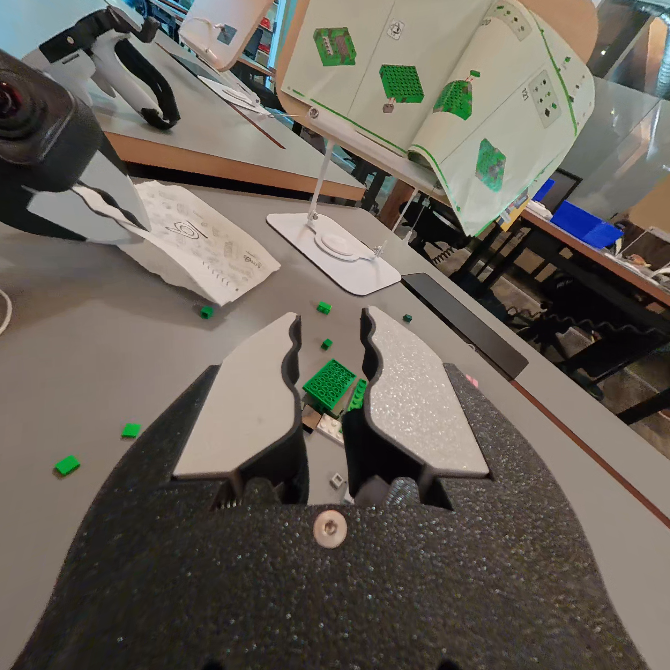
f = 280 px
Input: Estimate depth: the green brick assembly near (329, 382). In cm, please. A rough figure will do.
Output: It's about 27 cm away.
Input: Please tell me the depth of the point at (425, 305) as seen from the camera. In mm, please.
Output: About 485 mm.
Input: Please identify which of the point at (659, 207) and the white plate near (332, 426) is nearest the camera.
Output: the white plate near (332, 426)
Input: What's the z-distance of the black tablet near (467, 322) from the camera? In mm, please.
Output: Roughly 503 mm from the viewpoint.
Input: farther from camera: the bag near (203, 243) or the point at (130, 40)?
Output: The farther one is the point at (130, 40).
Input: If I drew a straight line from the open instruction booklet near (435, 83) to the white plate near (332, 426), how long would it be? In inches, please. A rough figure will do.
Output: It's about 17 in.
